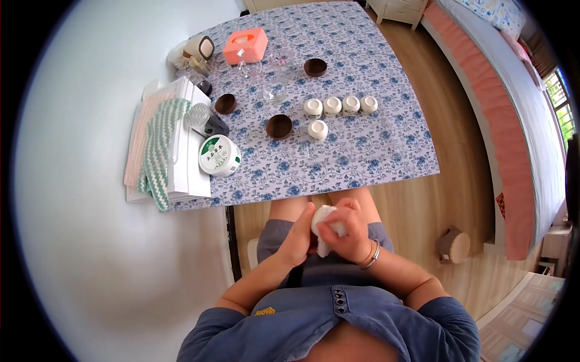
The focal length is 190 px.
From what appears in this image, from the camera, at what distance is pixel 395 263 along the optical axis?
271mm

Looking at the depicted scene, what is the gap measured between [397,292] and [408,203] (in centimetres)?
80.5

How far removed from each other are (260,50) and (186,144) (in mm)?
352

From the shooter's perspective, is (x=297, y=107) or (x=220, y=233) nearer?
(x=297, y=107)

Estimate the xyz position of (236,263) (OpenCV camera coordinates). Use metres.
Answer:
(-0.362, 0.473, 0.960)

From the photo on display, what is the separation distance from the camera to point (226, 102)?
43.7 centimetres

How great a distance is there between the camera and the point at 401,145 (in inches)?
15.91

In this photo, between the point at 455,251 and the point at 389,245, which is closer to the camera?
the point at 389,245

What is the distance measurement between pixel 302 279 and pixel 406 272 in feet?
0.673

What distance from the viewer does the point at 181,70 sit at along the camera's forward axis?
0.518 m

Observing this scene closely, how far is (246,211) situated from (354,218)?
873 millimetres

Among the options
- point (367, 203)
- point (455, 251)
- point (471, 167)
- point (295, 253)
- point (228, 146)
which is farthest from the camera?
point (471, 167)

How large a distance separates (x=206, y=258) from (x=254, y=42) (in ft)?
2.747

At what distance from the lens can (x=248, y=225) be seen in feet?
3.401

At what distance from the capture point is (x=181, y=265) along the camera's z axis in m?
0.525

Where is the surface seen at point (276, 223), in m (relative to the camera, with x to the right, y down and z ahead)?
(-0.054, 0.104, 0.452)

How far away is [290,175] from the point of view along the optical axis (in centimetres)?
42.0

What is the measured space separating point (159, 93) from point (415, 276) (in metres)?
0.705

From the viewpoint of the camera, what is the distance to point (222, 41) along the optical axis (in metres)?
0.520

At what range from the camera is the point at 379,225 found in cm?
40.2

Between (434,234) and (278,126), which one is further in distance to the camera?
(434,234)

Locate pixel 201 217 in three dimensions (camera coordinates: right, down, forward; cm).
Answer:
(-43.0, 15.7, 72.9)

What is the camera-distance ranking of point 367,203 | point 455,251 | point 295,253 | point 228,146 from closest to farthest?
point 295,253 → point 228,146 → point 367,203 → point 455,251
